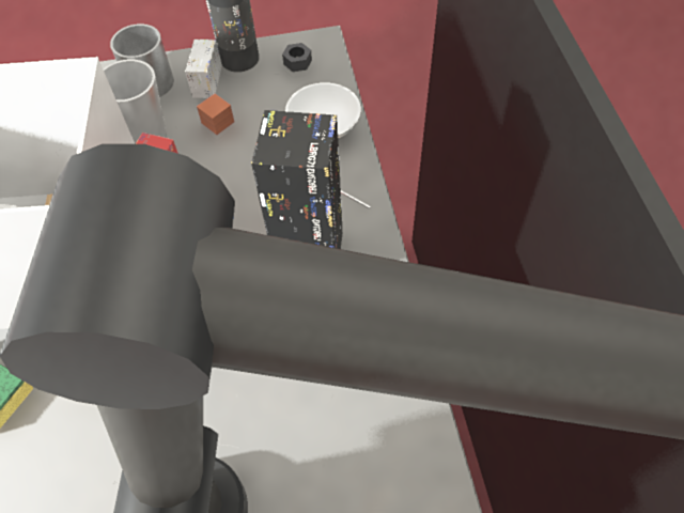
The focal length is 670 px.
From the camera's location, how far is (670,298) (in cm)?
55.8

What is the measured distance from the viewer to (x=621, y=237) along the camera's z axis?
62.2 cm

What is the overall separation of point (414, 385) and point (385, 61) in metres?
1.859

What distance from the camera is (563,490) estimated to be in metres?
0.897

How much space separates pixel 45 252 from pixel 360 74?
1836 millimetres

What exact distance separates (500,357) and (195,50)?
0.819 metres

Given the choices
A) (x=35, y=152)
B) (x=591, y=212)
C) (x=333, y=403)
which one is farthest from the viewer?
(x=35, y=152)

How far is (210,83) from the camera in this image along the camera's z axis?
959 mm

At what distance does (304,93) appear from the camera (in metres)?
0.952

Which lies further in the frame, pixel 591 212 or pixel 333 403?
pixel 333 403

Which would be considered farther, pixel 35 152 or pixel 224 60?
pixel 224 60

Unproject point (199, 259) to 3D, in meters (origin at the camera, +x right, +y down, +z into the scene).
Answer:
(-0.055, 0.001, 0.255)

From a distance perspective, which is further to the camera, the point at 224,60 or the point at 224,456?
the point at 224,60

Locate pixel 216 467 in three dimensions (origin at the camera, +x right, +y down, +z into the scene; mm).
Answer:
(-125, 210, 662)

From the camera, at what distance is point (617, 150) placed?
605 mm

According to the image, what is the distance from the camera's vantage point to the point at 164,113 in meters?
0.971

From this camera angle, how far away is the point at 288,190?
66.9 cm

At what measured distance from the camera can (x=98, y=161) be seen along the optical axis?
0.854ft

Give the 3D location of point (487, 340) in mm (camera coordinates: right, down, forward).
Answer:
(60, 34, 273)

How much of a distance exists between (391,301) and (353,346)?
0.024 meters

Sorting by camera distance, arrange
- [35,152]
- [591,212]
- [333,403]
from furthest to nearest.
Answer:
1. [35,152]
2. [333,403]
3. [591,212]

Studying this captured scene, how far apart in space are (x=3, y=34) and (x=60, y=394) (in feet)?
7.325

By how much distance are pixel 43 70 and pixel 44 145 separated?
12.5cm
